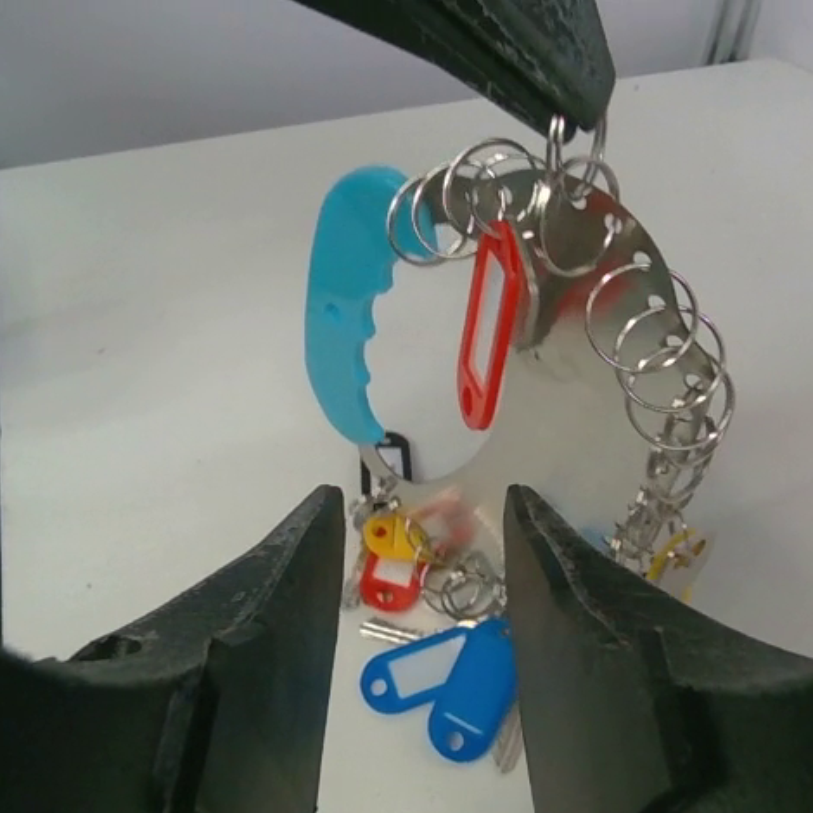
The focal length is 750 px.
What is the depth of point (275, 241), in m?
0.46
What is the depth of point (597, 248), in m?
0.15
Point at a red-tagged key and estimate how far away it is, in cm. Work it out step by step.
Position in the image: (391, 578)
Edge pixels: (360, 579), (421, 589)
Size in the image = sqrt((421 - 360)^2 + (589 - 579)^2) = 62 px
Physical size ≈ 2.4 cm
Depth = focal length * physical size / size in the image = 750 * 2.4 / 62 = 29.0 cm
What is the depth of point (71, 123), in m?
0.57
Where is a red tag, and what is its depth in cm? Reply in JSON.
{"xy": [499, 275], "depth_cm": 15.7}
